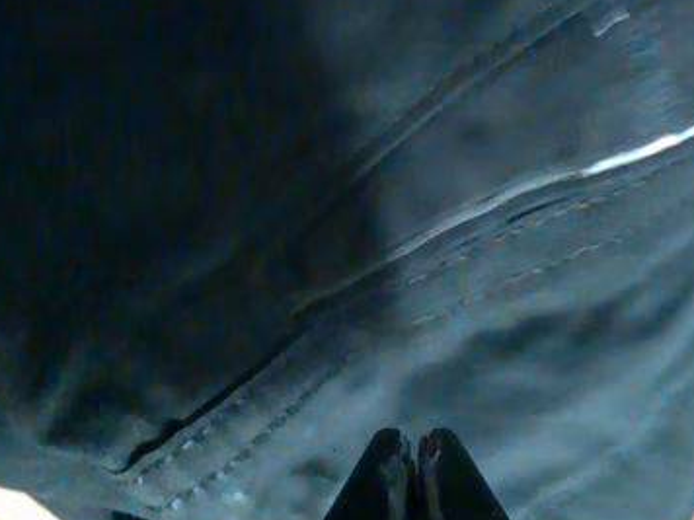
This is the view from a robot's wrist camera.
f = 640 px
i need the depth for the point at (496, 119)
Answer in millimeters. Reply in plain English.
The point at (496, 119) is at a depth of 131 millimeters.
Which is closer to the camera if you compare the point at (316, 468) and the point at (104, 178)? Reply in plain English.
Of the point at (104, 178) and the point at (316, 468), the one nearer the lens is the point at (104, 178).
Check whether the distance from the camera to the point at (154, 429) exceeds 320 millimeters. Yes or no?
no
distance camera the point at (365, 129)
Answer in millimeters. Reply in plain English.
In camera coordinates, the point at (365, 129) has a depth of 122 millimeters.
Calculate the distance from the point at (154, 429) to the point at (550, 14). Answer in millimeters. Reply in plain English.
Measured point to point, the point at (154, 429) and the point at (550, 14) are 116 millimeters apart.
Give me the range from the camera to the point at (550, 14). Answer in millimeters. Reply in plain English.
As far as I can tell, the point at (550, 14) is 125 millimeters from the camera.
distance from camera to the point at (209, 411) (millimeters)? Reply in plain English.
From the lens, the point at (209, 411) is about 132 millimeters away.
